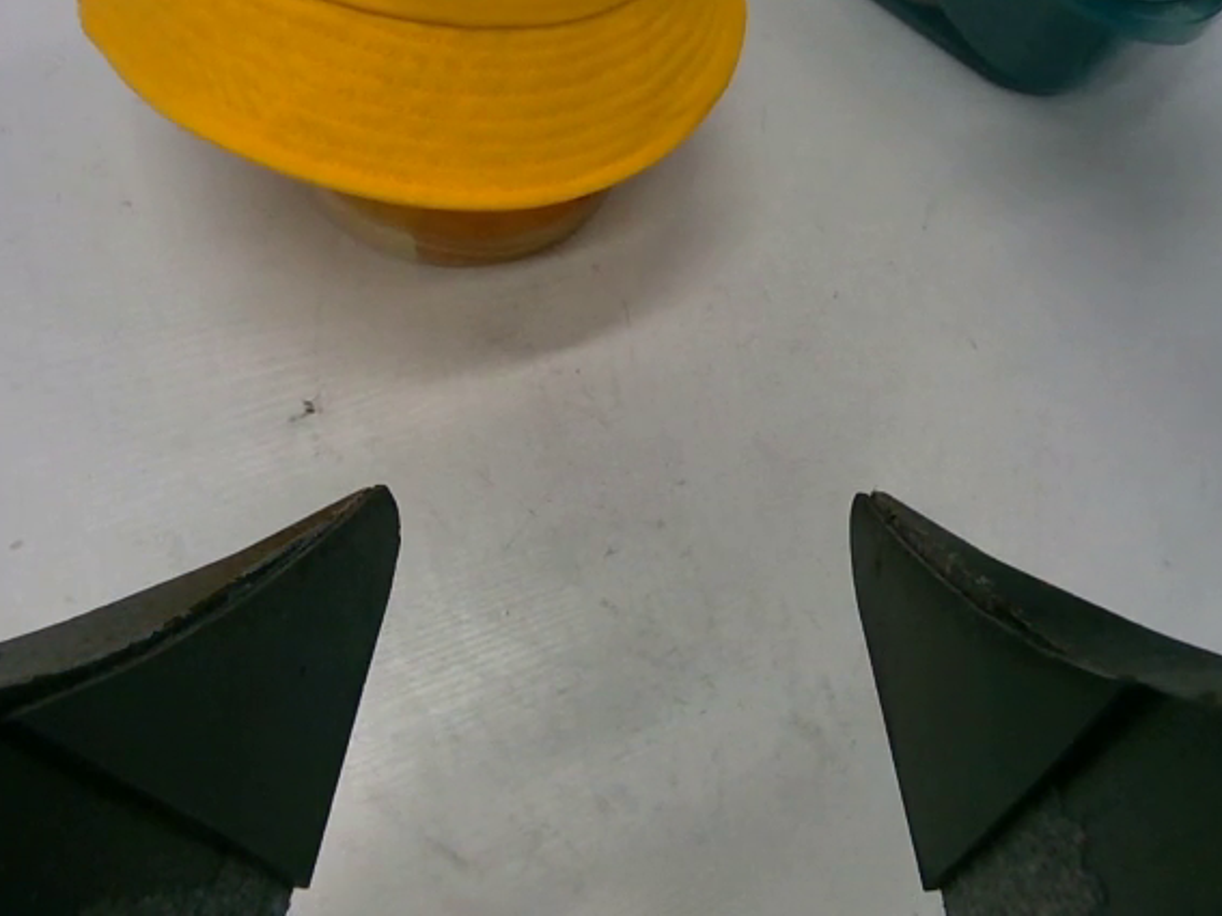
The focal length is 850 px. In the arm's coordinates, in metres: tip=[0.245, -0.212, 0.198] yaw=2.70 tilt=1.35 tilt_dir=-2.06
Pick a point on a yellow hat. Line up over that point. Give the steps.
Yellow hat: pixel (436, 44)
Going straight down, the gripper lands at: (544, 674)
Error right in the picture ≈ -0.054 m
Error up in the picture ≈ 0.155 m
Picture right, in the arm's axes = (cos(yaw), sin(yaw)) = (cos(2.70), sin(2.70)) = (-0.904, 0.427)
Picture up, in the arm's axes = (-sin(yaw), cos(yaw)) = (-0.427, -0.904)
Move = error right * picture right + error up * picture up = -0.054 * (-0.904, 0.427) + 0.155 * (-0.427, -0.904) = (-0.017, -0.163) m
Goal = tip + move = (0.245, -0.212) + (-0.017, -0.163) = (0.228, -0.375) m
Length of the move = sqrt((-0.017)^2 + (-0.163)^2) = 0.164 m
Lined up already (within 0.02 m)? 0.164 >= 0.02, so no
